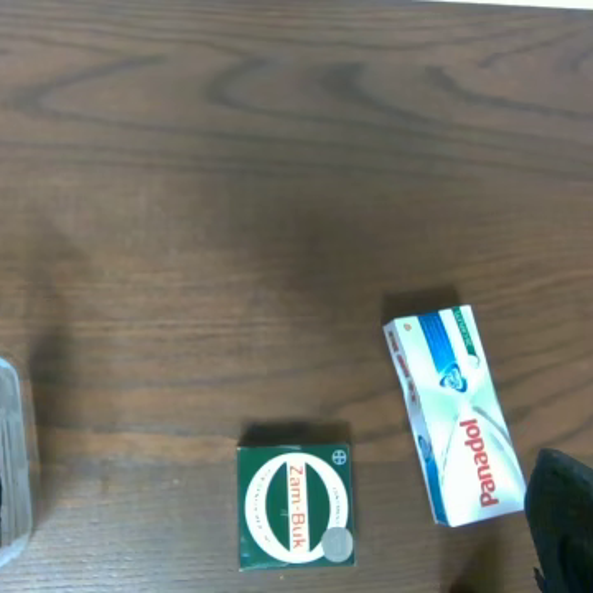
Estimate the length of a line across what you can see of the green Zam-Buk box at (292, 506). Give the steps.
Actual size ≈ 6.1 cm
Endpoints: (239, 508), (351, 504)
Apparent size = √((351 − 239)² + (508 − 504)²) = 112 px
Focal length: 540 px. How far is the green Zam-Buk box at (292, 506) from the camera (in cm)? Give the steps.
Distance = focal length × actual size ÷ apparent size = 540 × 6.1 ÷ 112 = 29.4 cm
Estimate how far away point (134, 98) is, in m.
0.37
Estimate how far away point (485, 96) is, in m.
0.40
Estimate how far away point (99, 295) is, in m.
0.33
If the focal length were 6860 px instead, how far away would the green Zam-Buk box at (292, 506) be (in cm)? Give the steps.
Distance = focal length × actual size ÷ apparent size = 6860 × 6.1 ÷ 112 = 373.6 cm
